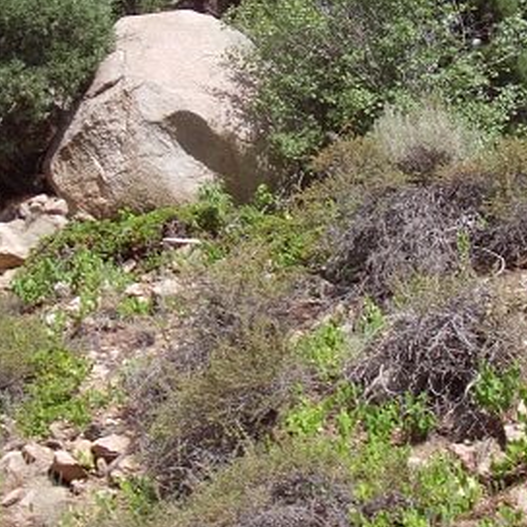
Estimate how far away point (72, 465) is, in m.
5.168
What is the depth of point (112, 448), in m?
5.250
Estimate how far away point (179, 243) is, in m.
7.645
